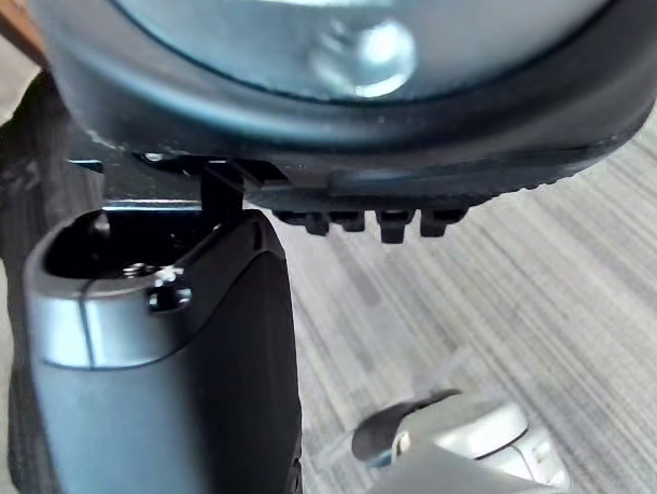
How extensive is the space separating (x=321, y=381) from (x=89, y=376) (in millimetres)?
584

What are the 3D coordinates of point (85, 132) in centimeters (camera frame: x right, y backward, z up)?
(-4.6, -6.3, 2.2)

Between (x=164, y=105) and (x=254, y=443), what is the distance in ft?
0.206

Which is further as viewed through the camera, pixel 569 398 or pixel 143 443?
pixel 569 398

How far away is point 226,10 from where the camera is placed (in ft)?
0.142

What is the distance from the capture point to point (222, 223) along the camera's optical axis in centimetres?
6.1

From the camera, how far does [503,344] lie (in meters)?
0.512

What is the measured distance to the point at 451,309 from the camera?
55.1cm

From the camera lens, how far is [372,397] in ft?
1.790

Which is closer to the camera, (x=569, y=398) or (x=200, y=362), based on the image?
(x=200, y=362)

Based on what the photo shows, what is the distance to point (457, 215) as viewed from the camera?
0.090m

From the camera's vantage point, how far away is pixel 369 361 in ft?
1.861

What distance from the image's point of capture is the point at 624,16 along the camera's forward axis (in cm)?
4.4

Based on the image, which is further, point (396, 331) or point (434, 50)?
point (396, 331)

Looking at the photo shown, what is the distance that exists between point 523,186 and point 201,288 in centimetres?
6.7

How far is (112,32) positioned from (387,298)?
0.575 meters

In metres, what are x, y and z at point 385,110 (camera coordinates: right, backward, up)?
(0.009, -0.051, 0.021)

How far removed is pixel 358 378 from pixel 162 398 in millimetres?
563

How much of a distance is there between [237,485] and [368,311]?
1.787 ft

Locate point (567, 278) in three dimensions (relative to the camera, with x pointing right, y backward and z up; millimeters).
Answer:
(386, -515, -51)

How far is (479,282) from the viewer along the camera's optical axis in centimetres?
55.1
